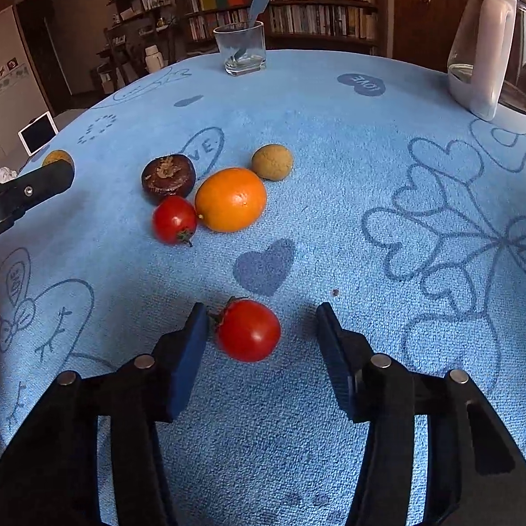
relative to the red tomato at (249, 330), is the dark brown round fruit at (170, 174) left or right in the picture?
A: right B: left
Answer:
B
Taking the dark brown round fruit at (170, 174) as the reference, is the red tomato at (249, 330) closer or farther from the camera's point of view?
A: closer B: farther
Answer:
A
Is the red tomato at (249, 330) thinner than 10 millimetres in width?
A: Yes B: No
Answer:
B
The red tomato at (249, 330) stays where it is. Does the dark brown round fruit at (170, 174) need to move up or down in the image to get there?
A: up B: down
Answer:
B
